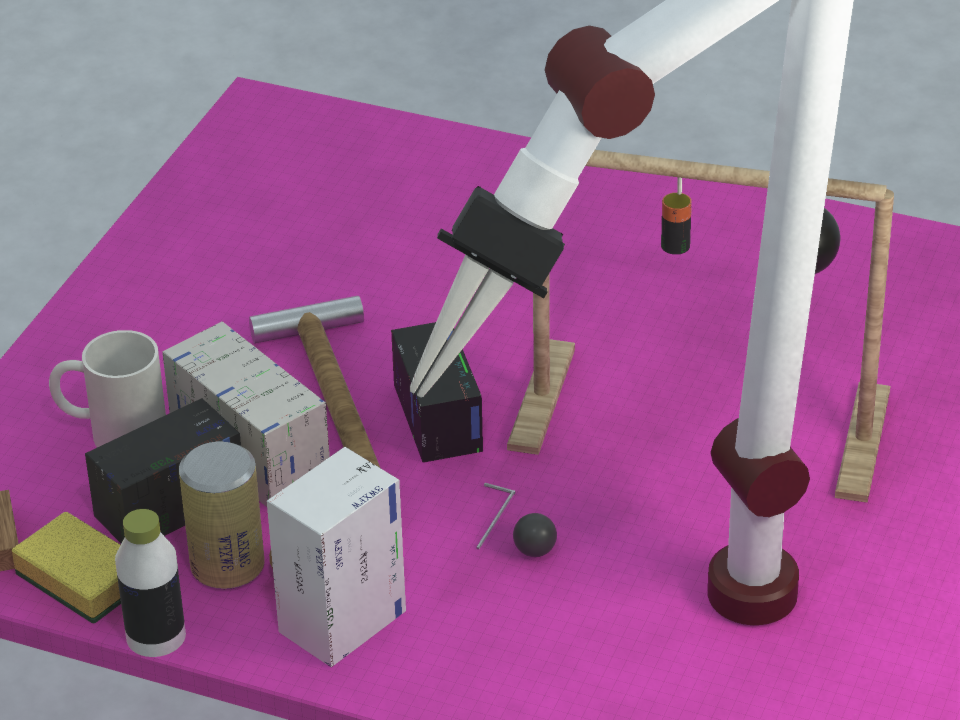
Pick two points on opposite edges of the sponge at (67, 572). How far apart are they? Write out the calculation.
True size ~ 7.2 cm
Edges: (52, 597), (95, 530)
Size in the image = sqrt((95 - 52)**2 + (597 - 530)**2) = 80 px
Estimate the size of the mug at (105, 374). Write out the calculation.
True size ~ 9.1 cm
Edges: (90, 342), (132, 430)
Size in the image = sqrt((132 - 90)**2 + (430 - 342)**2) = 98 px
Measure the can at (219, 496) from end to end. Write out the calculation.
True size ~ 13.3 cm
Edges: (214, 442), (229, 588)
Size in the image = sqrt((229 - 214)**2 + (588 - 442)**2) = 147 px
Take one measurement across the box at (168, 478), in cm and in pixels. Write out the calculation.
True size ~ 8.4 cm
Edges: (144, 426), (183, 510)
Size in the image = sqrt((183 - 144)**2 + (510 - 426)**2) = 93 px
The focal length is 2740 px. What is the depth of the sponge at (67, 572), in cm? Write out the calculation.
Depth = focal length * true size / size in the image = 2740 * 7.2 / 80 = 246.6 cm
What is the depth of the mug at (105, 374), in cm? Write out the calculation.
Depth = focal length * true size / size in the image = 2740 * 9.1 / 98 = 254.4 cm
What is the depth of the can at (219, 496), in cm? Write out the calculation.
Depth = focal length * true size / size in the image = 2740 * 13.3 / 147 = 247.9 cm
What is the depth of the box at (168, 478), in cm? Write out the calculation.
Depth = focal length * true size / size in the image = 2740 * 8.4 / 93 = 247.5 cm
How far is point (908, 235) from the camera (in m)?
2.801
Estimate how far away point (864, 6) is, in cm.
476.2
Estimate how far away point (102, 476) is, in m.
2.430
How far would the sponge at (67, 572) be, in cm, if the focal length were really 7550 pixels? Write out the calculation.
Depth = focal length * true size / size in the image = 7550 * 7.2 / 80 = 679.5 cm
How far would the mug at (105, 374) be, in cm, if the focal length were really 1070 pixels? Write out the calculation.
Depth = focal length * true size / size in the image = 1070 * 9.1 / 98 = 99.4 cm
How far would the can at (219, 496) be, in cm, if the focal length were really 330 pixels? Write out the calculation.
Depth = focal length * true size / size in the image = 330 * 13.3 / 147 = 29.9 cm
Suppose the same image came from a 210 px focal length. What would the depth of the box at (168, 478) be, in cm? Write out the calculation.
Depth = focal length * true size / size in the image = 210 * 8.4 / 93 = 19.0 cm
